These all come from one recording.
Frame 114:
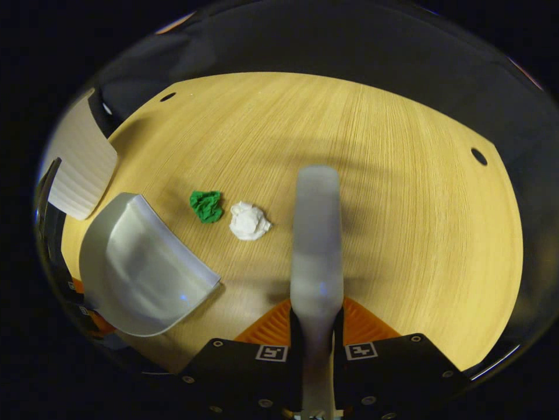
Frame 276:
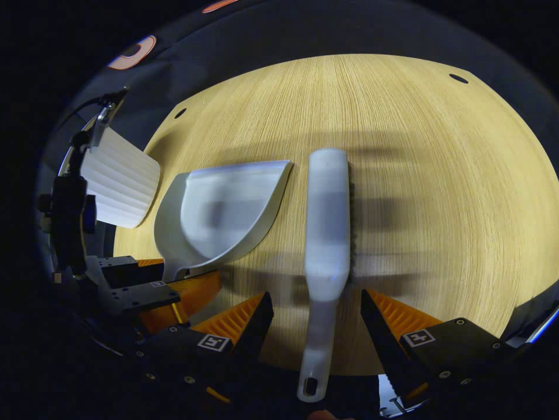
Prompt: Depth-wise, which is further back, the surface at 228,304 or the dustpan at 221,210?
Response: dustpan at 221,210

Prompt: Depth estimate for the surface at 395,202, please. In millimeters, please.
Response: 155

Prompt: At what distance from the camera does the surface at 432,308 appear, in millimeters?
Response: 107

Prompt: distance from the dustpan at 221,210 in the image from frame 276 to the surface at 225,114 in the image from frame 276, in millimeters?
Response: 232

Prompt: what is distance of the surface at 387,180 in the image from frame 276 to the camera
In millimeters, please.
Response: 165

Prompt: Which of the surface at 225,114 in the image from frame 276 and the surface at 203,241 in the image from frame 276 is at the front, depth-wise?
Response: surface at 203,241 in the image from frame 276

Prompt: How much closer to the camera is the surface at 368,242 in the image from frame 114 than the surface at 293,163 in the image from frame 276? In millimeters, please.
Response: 48

